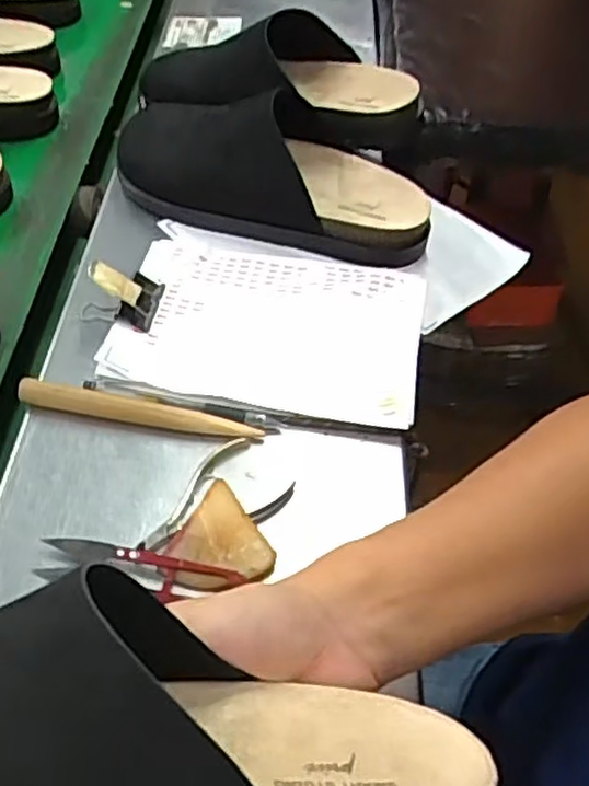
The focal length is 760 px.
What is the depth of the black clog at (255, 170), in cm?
60.9
